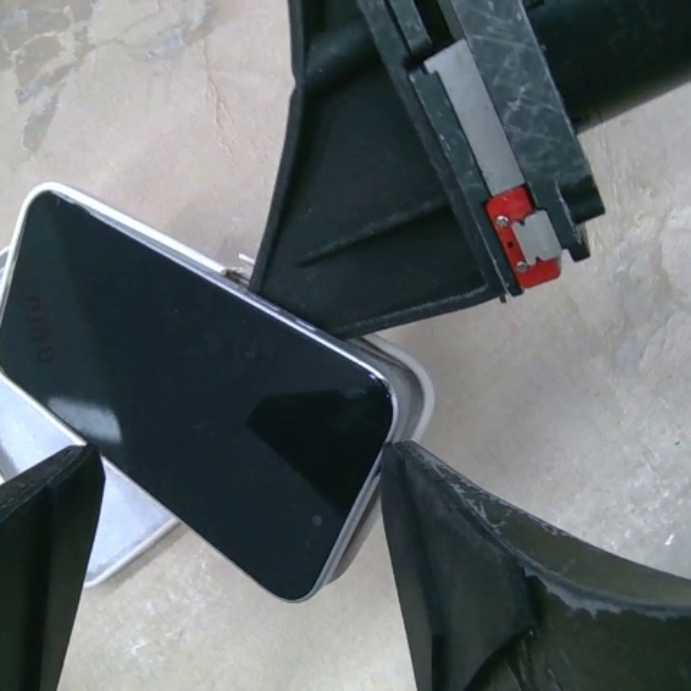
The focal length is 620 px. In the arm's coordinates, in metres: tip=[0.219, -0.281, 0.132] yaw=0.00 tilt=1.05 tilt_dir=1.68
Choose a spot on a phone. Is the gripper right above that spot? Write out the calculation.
Phone: pixel (233, 406)
Going straight down, the gripper lands at: (260, 458)
Gap right in the picture ≈ -0.008 m
Gap up in the picture ≈ 0.015 m
Picture right, in the arm's axes = (cos(yaw), sin(yaw)) = (cos(0.00), sin(0.00)) = (1.000, 0.000)
Picture up, in the arm's axes = (-sin(yaw), cos(yaw)) = (0.000, 1.000)
Move = gap right * picture right + gap up * picture up = -0.008 * (1.000, 0.000) + 0.015 * (0.000, 1.000) = (-0.008, 0.015) m
Goal = tip + move = (0.219, -0.281) + (-0.008, 0.015) = (0.211, -0.266) m
Distance to move = sqrt((-0.008)^2 + 0.015^2) = 0.017 m
Lined up (within 0.02 m)? 0.017 < 0.02, so yes
